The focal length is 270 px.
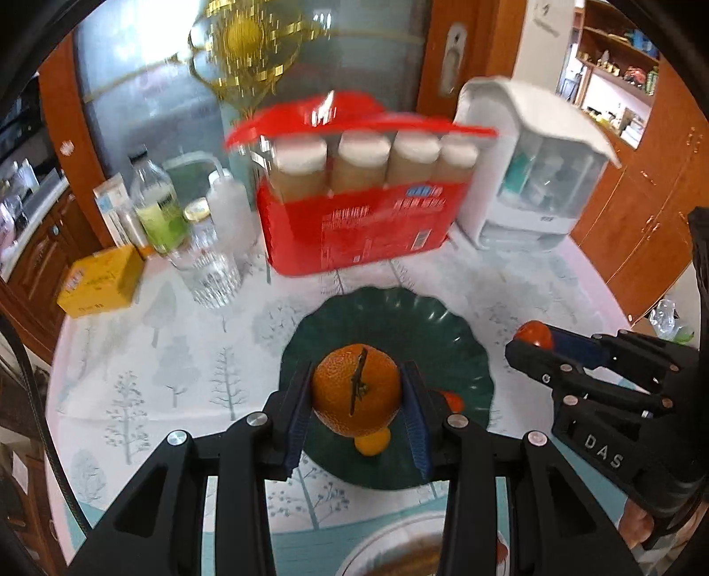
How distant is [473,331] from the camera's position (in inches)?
13.70

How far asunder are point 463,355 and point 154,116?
0.602 m

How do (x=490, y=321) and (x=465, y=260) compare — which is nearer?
(x=490, y=321)

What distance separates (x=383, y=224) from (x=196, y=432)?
33.8 cm

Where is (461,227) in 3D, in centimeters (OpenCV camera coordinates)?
(19.7, -13.2, 45.5)

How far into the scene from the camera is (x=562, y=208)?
0.361 metres

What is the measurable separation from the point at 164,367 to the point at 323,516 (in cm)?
26.2

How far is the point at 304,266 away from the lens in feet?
1.188

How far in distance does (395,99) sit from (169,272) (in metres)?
0.499

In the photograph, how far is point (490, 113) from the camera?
29.3 centimetres

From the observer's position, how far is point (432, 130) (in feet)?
0.846

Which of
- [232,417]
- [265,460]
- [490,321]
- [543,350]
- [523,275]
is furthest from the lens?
[523,275]

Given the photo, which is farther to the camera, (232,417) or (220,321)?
(220,321)

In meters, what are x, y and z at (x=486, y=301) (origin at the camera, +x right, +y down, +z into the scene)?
(0.203, 0.003, 0.380)

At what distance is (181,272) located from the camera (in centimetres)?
29.1

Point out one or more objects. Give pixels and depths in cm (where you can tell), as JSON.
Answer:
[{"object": "glass", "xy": [211, 270]}, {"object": "small yellow-orange fruit", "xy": [373, 443], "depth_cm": 23.4}, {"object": "white dispenser box", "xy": [536, 177], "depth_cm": 33.7}, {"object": "yellow box", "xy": [100, 282]}, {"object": "banana", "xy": [414, 563]}, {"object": "red tomato", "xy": [453, 401]}]

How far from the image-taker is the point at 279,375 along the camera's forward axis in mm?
275

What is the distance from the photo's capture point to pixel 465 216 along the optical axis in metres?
0.433
